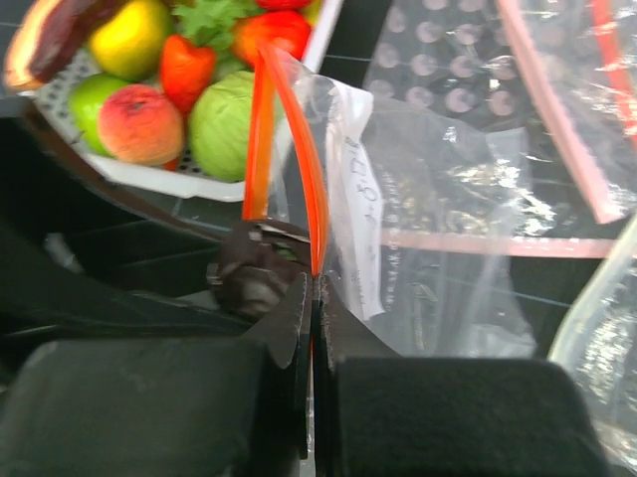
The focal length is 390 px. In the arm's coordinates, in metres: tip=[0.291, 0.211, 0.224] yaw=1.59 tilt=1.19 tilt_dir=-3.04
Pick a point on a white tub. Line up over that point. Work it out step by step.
White tub: at (214, 184)
Going straight down, the gripper lands at: (364, 328)
Offset right in the image ≈ -0.096 m
Offset up in the image ≈ 0.097 m
Image right, in the arm's axes = (cos(yaw), sin(yaw)) = (cos(1.59), sin(1.59)) = (-0.019, 1.000)
Image up, in the arm's axes = (-sin(yaw), cos(yaw)) = (-1.000, -0.019)
Move = offset right * image right + offset up * image up = -0.096 * (-0.019, 1.000) + 0.097 * (-1.000, -0.019) = (-0.095, -0.098) m
Goal = tip + move = (0.291, 0.211) + (-0.095, -0.098) = (0.196, 0.113) m
Distance to move = sqrt((-0.095)^2 + (-0.098)^2) = 0.136 m
Lined up already (within 0.02 m)? 0.136 >= 0.02, so no
